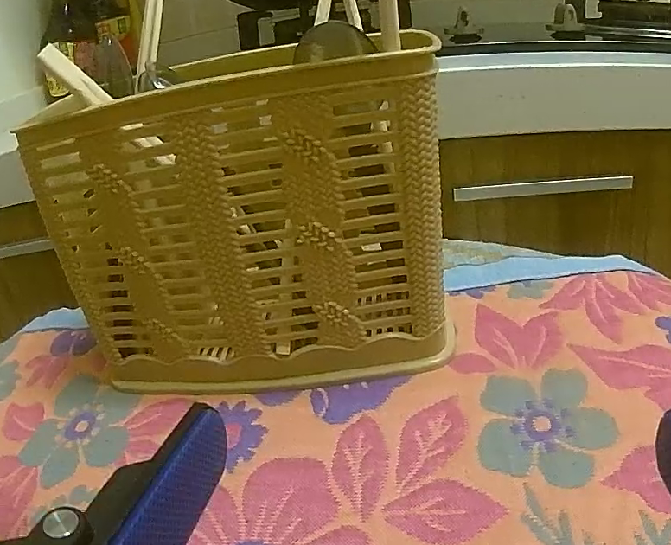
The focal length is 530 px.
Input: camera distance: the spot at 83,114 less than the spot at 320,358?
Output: yes
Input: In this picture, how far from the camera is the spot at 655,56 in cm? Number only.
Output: 35.2
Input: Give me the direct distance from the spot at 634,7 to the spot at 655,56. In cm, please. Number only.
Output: 25.4
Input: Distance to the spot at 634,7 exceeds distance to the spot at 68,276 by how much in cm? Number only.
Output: 28.9
